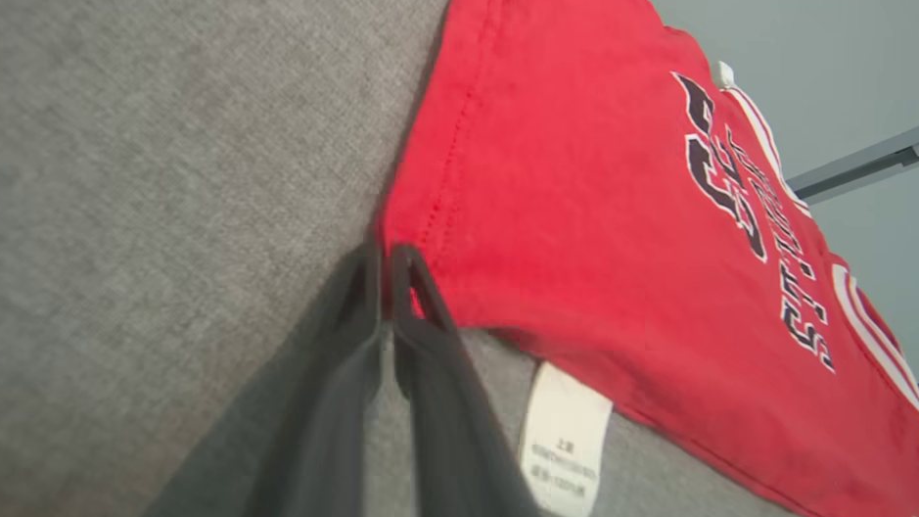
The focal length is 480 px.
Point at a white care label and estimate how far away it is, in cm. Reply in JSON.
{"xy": [571, 410], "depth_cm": 12.2}
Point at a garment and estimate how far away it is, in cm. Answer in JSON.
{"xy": [605, 219], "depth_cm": 15.3}
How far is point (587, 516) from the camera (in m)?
0.117
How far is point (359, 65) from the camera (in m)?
0.117
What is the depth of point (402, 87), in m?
0.123
